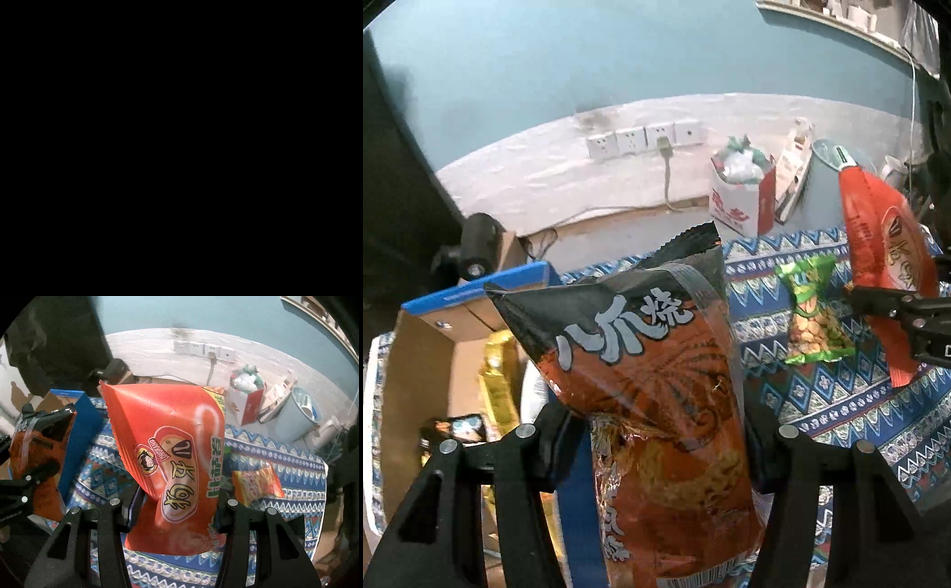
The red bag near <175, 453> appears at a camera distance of 8.4 cm.
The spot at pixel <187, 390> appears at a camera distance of 8.6 cm.
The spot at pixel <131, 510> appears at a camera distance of 7.3 cm.
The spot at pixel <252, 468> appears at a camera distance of 25.2 cm.
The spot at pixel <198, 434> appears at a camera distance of 8.2 cm.
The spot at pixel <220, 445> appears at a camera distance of 8.2 cm.
